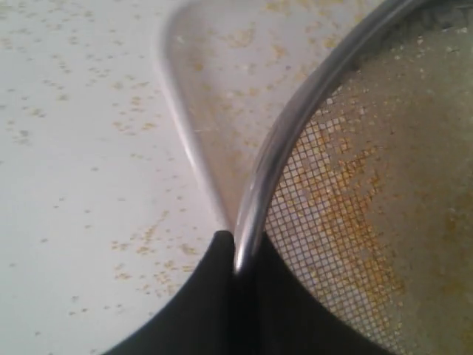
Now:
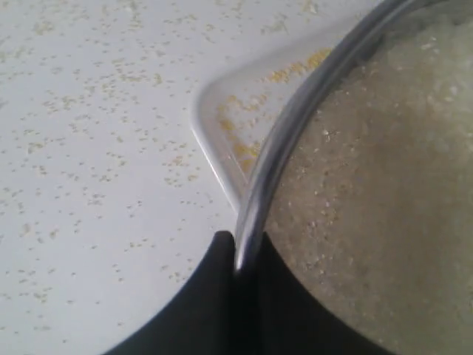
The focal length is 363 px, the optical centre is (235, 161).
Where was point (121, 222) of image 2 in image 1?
[85, 167]
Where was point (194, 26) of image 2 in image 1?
out of view
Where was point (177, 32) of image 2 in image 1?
out of view
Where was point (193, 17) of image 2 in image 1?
out of view
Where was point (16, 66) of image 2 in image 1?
out of view
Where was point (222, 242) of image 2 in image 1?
on the gripper
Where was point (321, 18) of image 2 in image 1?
out of view
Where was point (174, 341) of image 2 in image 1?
on the gripper
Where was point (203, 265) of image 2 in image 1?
on the gripper
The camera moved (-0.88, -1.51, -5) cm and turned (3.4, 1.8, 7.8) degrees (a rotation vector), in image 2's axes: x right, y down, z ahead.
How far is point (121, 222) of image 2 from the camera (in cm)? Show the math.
Match in image 1: (85, 167)
Lens distortion: small
With the camera's turn undone = (85, 167) rotated by (-3.4, -1.8, -7.8) degrees = (75, 210)
Shift in x = 75 - 121 = -46 px
Pixels from centre = 75 - 235 = -160 px
Depth = (focal length × move right - pixels from centre × move ahead) / shift = (363 × (-0.88) - (-160) × (-5)) / (-46) = (-319.44 - 800) / (-46) = -1119.44 / (-46) = 24.3 cm
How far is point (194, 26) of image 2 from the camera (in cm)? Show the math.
Match in image 1: out of view, so can't triangulate
Depth by eye ≈ 26.4 cm
